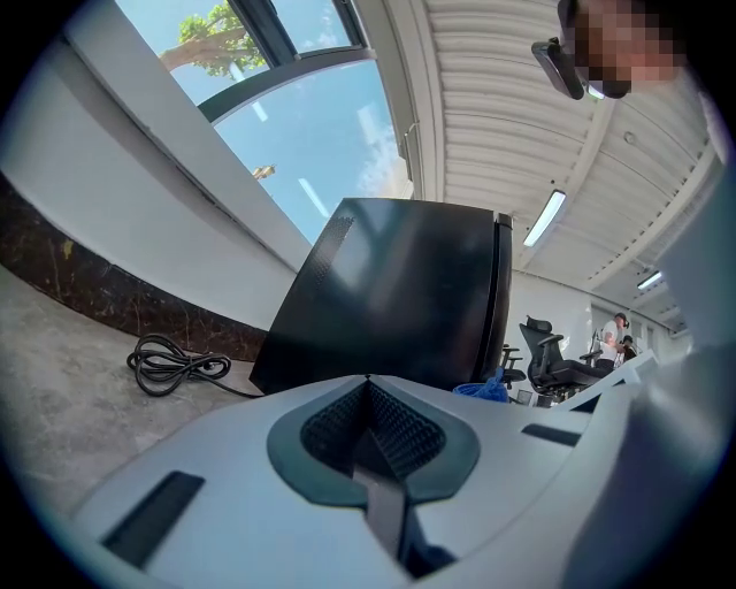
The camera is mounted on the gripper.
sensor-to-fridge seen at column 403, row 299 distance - 10.3 inches
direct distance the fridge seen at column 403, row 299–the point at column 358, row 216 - 8.4 inches
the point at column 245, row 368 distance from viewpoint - 14.4 inches
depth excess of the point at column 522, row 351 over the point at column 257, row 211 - 90.9 inches
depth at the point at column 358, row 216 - 14.2 inches
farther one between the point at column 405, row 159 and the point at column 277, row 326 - The point at column 405, row 159
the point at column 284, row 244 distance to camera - 17.0 inches
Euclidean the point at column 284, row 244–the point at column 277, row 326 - 9.1 inches
